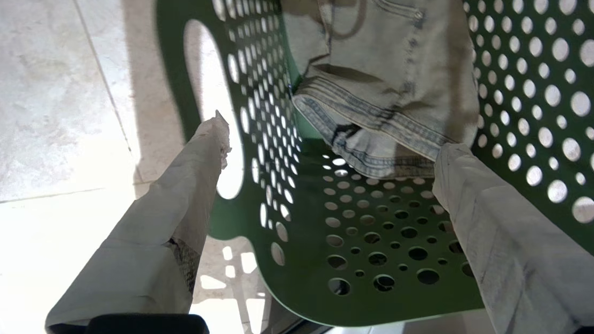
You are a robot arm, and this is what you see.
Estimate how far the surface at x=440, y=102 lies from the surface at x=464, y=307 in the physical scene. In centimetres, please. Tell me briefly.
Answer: Roughly 20.6 cm in a straight line.
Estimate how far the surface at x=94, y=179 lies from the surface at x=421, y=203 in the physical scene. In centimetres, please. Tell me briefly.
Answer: Roughly 52.1 cm in a straight line.
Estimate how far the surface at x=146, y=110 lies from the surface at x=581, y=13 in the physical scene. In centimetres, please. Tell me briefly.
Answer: Roughly 52.7 cm in a straight line.
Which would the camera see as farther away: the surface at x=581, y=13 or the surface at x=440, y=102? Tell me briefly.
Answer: The surface at x=440, y=102 is the more distant one.
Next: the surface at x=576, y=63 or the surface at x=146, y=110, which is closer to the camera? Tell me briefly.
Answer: the surface at x=576, y=63
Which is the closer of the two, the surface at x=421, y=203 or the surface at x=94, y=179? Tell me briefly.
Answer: the surface at x=421, y=203
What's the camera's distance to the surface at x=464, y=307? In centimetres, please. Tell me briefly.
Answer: I'd say 27.4 cm.
